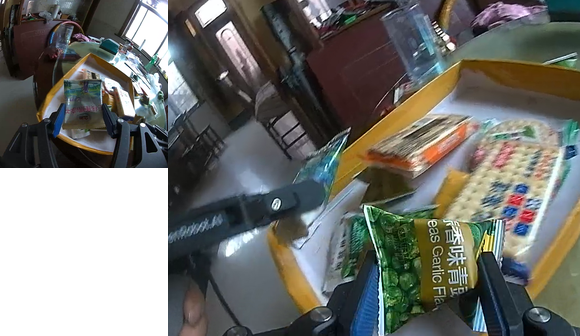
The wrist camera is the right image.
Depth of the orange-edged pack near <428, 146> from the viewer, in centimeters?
24.4 cm
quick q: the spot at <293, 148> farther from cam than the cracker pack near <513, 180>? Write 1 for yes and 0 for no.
1
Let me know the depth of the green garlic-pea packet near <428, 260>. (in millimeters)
106 mm
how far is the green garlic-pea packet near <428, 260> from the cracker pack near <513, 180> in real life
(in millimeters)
97 mm
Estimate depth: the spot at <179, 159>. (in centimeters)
363.3 cm
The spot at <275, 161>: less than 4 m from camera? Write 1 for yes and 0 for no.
1
